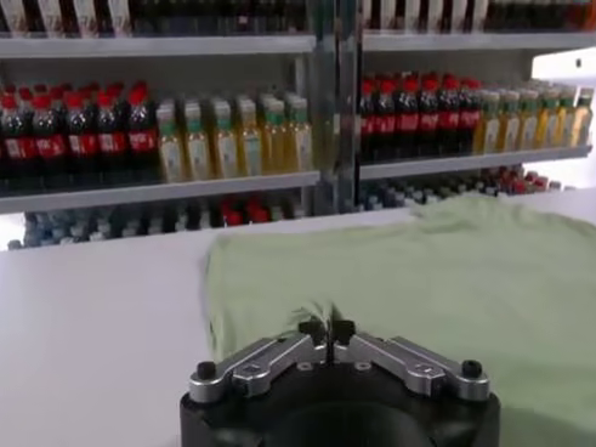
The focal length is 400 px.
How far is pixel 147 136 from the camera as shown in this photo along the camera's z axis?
1.029 meters

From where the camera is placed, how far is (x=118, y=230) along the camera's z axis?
1.171 metres

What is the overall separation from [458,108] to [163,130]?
868mm

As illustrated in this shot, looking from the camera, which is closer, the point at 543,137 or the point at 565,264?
the point at 565,264

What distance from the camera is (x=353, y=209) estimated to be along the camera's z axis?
3.620ft

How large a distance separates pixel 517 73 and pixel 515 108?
474 millimetres

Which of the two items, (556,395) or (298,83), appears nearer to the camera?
(556,395)

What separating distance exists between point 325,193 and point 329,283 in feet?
2.307

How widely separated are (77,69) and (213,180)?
559mm

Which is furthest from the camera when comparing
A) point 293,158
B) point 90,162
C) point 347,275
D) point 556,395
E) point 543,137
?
point 543,137

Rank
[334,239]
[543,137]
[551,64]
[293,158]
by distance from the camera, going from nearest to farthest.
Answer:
[334,239], [293,158], [543,137], [551,64]

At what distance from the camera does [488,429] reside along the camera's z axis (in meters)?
0.150

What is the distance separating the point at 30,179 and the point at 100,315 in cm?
78.1

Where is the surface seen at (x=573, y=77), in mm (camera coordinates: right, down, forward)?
(1202, -637, 1707)

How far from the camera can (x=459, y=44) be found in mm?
1147

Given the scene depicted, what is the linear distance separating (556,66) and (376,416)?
199.1 cm

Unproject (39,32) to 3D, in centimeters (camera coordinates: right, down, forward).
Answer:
(-60.1, -44.3, 93.1)

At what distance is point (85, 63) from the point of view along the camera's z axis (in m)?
1.201

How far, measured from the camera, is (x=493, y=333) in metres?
0.364

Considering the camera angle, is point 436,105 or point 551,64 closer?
point 436,105

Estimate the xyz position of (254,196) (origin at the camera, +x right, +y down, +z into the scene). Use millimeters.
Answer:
(-142, -88, 1300)

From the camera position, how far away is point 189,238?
576mm

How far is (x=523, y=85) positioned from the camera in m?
1.362
